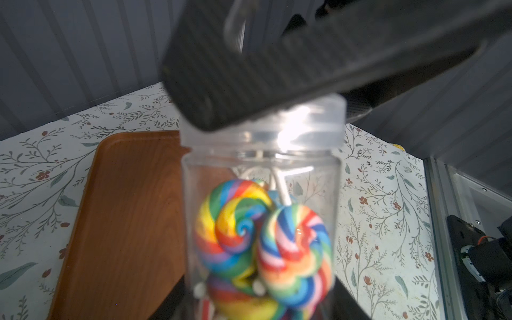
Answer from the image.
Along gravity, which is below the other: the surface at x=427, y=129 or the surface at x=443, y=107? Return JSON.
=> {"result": "surface at x=427, y=129"}
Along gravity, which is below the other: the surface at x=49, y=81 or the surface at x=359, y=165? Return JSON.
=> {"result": "surface at x=359, y=165"}
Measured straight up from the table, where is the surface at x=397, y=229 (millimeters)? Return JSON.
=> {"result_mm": 0}
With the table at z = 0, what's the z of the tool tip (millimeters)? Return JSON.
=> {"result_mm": 176}
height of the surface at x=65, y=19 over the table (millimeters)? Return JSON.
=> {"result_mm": 138}
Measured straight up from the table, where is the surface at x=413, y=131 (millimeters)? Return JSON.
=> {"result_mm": 39}
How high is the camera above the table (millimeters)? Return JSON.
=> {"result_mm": 278}
